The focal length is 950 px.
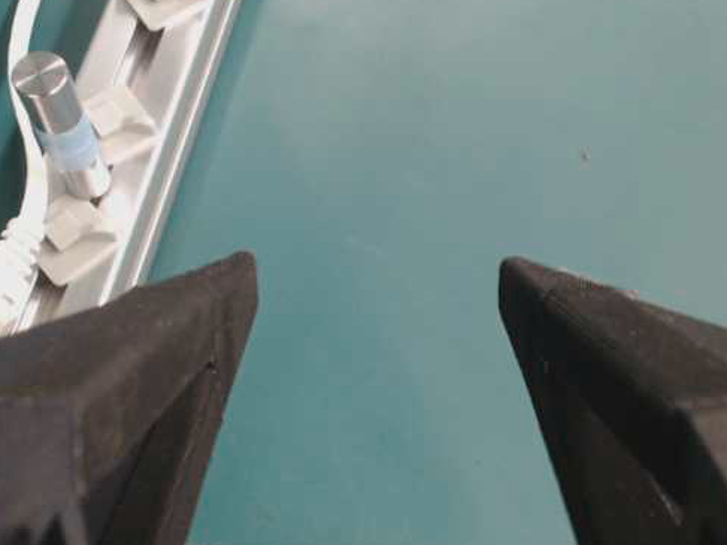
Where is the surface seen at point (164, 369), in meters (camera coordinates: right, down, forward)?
(-0.023, 0.011, 0.111)

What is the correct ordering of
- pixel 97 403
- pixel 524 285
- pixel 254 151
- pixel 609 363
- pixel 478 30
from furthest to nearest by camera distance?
pixel 478 30
pixel 254 151
pixel 524 285
pixel 609 363
pixel 97 403

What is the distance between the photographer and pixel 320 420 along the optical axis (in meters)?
0.260

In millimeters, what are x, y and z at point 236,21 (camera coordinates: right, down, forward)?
(-42, -82, 308)

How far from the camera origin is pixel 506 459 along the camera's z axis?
259mm

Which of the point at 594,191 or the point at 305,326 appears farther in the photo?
the point at 594,191

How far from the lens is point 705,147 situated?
0.984 feet

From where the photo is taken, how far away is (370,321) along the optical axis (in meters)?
0.272

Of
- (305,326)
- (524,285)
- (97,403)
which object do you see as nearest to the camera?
(97,403)

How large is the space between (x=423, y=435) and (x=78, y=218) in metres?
0.108

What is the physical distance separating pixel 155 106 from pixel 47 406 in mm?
182

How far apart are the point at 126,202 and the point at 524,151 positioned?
0.406ft

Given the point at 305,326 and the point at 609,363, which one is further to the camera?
the point at 305,326

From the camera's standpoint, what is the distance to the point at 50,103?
0.669ft

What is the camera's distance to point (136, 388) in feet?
0.331

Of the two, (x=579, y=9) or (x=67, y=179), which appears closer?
(x=67, y=179)

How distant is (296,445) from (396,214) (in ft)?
0.247

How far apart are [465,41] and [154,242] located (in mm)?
122

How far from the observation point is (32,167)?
239 millimetres

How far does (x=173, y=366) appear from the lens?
11.5cm

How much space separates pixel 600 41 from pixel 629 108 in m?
0.027

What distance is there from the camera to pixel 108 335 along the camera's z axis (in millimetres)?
110

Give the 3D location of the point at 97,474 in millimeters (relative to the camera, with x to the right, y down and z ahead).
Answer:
(-25, 19, 90)
